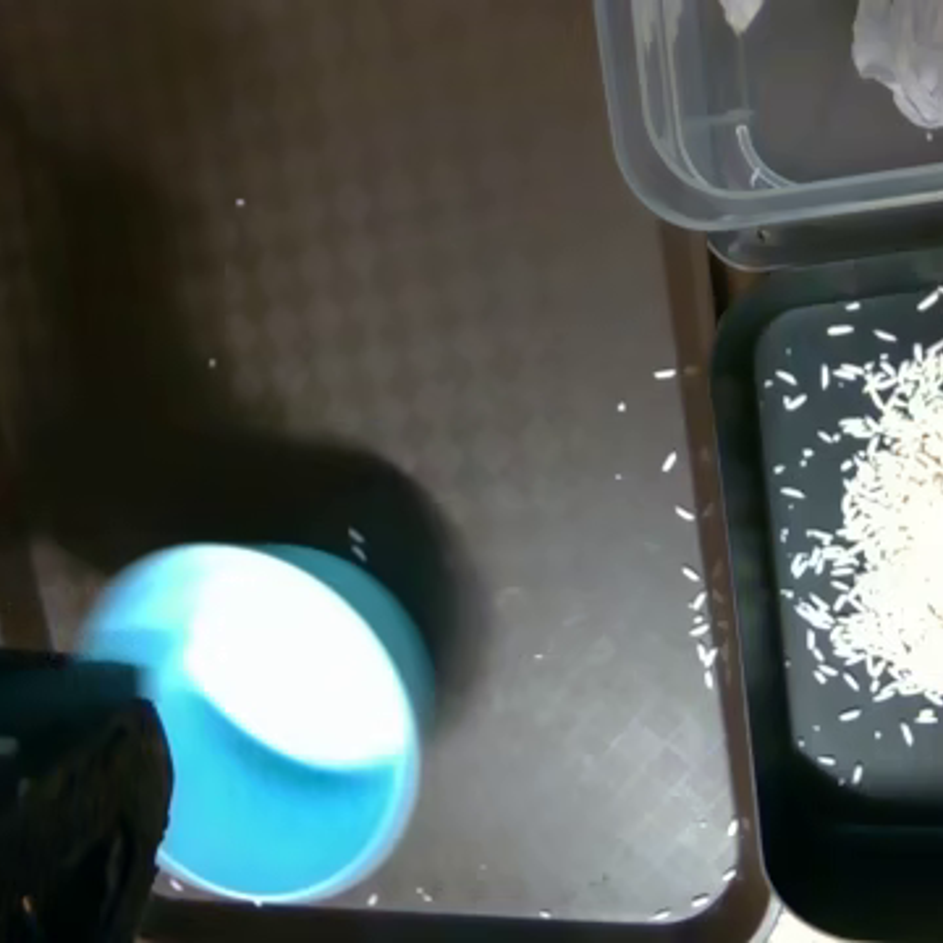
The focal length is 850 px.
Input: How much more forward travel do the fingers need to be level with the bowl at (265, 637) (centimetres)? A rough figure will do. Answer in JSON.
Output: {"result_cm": 17}
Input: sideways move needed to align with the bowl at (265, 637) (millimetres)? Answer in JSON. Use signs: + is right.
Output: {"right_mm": -102}
